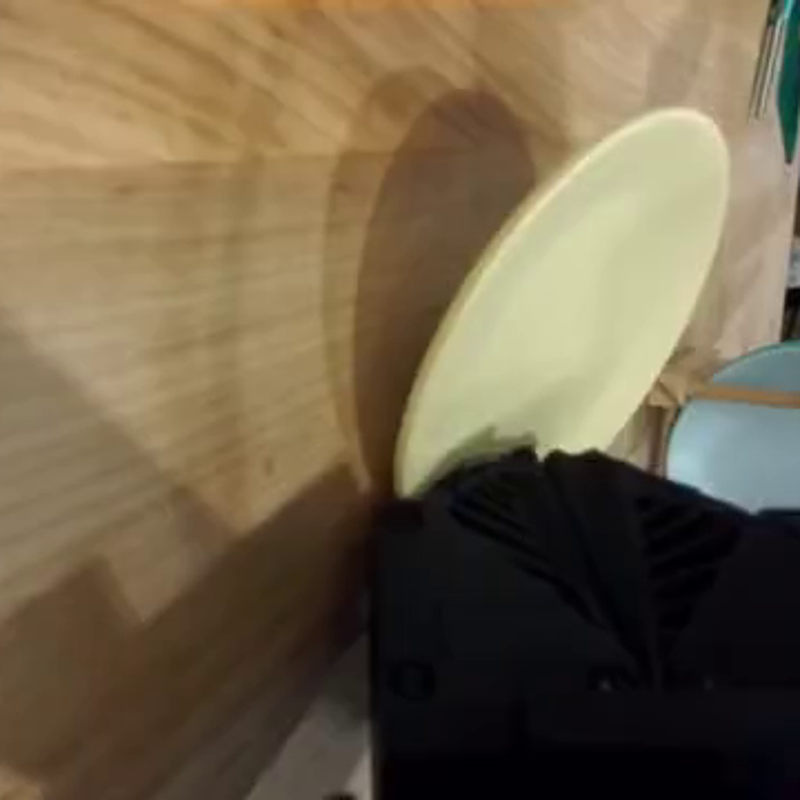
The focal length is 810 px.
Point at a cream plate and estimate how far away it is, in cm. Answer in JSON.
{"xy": [572, 307], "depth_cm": 18.3}
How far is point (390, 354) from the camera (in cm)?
16.6
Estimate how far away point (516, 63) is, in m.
0.204
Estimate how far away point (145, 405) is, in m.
0.111
